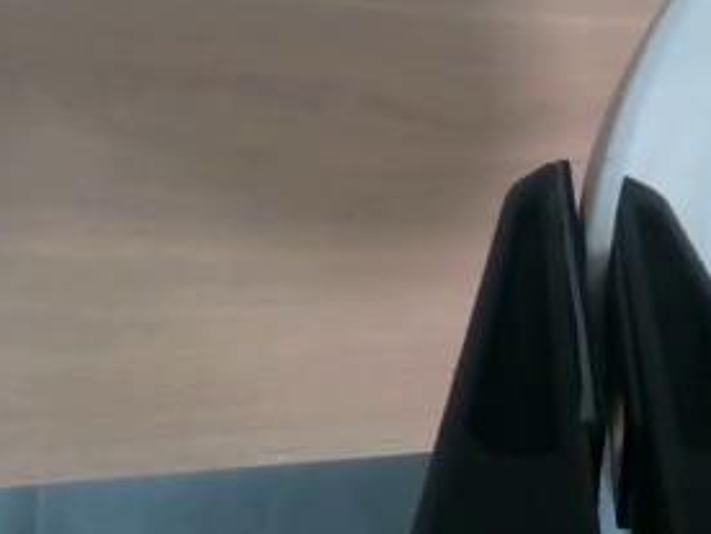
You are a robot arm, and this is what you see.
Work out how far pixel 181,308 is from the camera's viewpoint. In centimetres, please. Roughly 27.9 cm from the viewpoint.
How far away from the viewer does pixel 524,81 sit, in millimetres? Roughly 301 mm.
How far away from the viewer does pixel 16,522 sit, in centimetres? 90.8 cm.
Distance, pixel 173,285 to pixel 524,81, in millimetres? approx 139 mm
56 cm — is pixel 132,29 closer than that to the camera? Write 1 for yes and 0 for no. 1
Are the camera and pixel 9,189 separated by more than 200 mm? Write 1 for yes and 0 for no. 1
